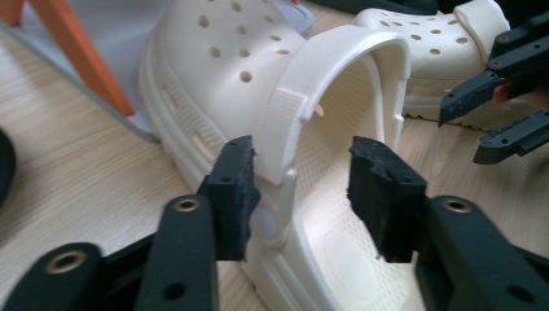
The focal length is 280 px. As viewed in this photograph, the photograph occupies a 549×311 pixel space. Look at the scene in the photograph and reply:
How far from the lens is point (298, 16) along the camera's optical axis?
312mm

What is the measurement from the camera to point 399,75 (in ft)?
0.474

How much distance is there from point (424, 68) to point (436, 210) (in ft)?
0.722

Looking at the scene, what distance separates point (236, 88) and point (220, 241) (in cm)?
8.3

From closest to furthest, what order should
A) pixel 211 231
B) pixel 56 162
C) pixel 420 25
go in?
pixel 211 231 → pixel 56 162 → pixel 420 25

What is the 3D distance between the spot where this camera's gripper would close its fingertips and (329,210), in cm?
7.3

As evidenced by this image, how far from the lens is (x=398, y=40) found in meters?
0.128

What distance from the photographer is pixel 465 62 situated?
0.248 meters

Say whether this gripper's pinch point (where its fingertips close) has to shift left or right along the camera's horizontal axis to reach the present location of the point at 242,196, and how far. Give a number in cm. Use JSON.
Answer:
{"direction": "left", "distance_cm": 1.9}

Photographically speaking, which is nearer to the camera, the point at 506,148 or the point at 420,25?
the point at 506,148

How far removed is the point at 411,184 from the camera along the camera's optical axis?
7.2cm

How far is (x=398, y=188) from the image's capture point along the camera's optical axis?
0.240ft

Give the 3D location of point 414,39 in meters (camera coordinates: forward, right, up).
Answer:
(0.246, 0.124, 0.103)

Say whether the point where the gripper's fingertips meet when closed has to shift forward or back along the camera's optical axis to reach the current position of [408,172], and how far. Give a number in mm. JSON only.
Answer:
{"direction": "back", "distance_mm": 34}

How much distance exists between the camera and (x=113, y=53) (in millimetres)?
213

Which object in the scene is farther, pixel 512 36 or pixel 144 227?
pixel 512 36

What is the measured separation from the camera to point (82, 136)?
0.183 m

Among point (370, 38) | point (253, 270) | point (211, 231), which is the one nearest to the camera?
point (211, 231)

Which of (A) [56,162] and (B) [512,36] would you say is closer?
(A) [56,162]

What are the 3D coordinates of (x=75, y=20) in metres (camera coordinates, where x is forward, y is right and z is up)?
(0.152, -0.108, 0.074)

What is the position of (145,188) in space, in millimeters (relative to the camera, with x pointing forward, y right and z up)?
(178, -82, -21)

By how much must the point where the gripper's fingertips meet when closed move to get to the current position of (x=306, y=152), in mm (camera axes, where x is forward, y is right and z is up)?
(75, 11, 4)

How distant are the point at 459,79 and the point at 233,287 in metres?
0.262

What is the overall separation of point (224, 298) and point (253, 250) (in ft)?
0.153

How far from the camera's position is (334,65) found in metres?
0.092

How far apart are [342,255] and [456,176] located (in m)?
0.179

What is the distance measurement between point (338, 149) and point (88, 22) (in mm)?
218
